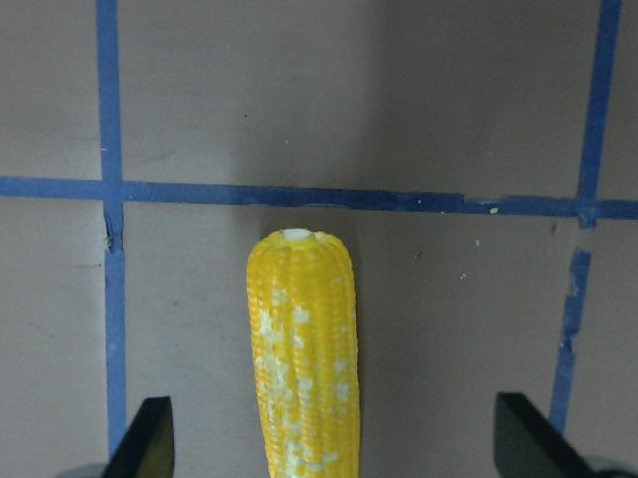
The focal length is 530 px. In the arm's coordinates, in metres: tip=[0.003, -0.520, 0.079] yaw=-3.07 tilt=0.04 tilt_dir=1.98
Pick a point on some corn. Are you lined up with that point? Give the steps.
Corn: pixel (301, 298)
Going straight down, the gripper lands at: (316, 329)
Gap right in the picture ≈ -0.006 m
Gap up in the picture ≈ 0.013 m
Picture right, in the arm's axes = (cos(yaw), sin(yaw)) = (cos(-3.07), sin(-3.07)) = (-0.997, -0.072)
Picture up, in the arm's axes = (-sin(yaw), cos(yaw)) = (0.072, -0.997)
Move = gap right * picture right + gap up * picture up = -0.006 * (-0.997, -0.072) + 0.013 * (0.072, -0.997) = (0.007, -0.013) m
New position = tip + move = (0.003, -0.520) + (0.007, -0.013) = (0.010, -0.533) m
Distance to move = sqrt(0.007^2 + (-0.013)^2) = 0.015 m
Lined up (within 0.02 m)? 0.015 < 0.02, so yes
